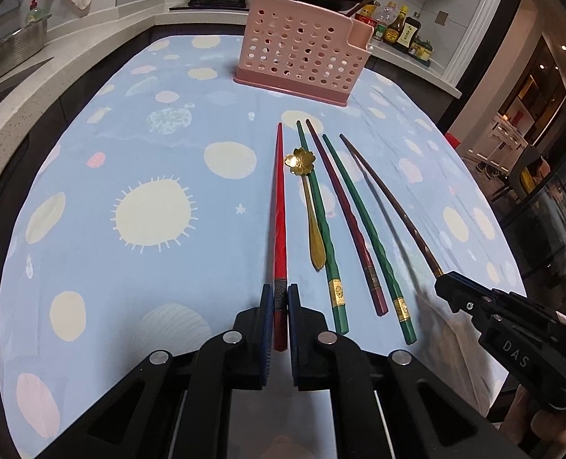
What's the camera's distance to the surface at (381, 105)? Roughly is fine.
The distance from the camera to the surface at (381, 105) is 40 centimeters.
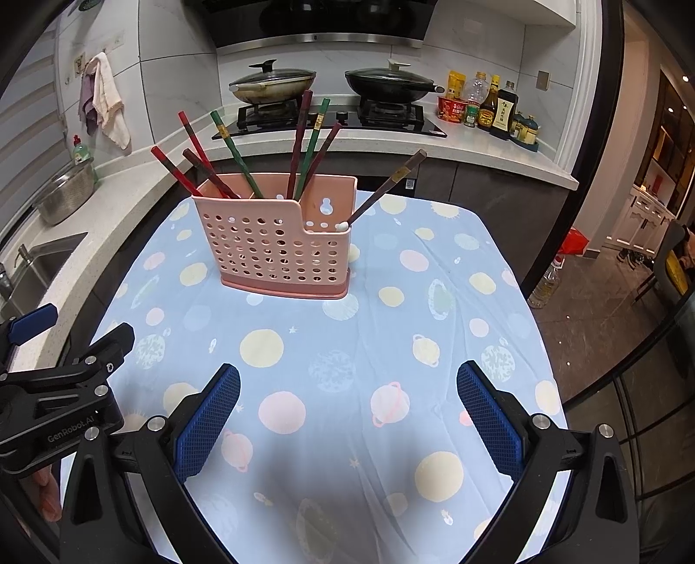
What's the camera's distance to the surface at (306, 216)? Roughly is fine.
The distance from the camera to the surface at (306, 216) is 33 centimeters.
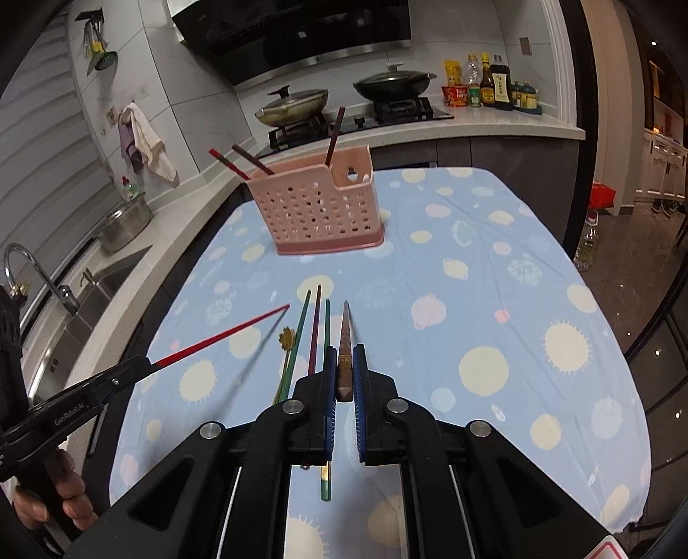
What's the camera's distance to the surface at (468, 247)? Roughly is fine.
The distance from the camera to the surface at (468, 247) is 35 centimeters.
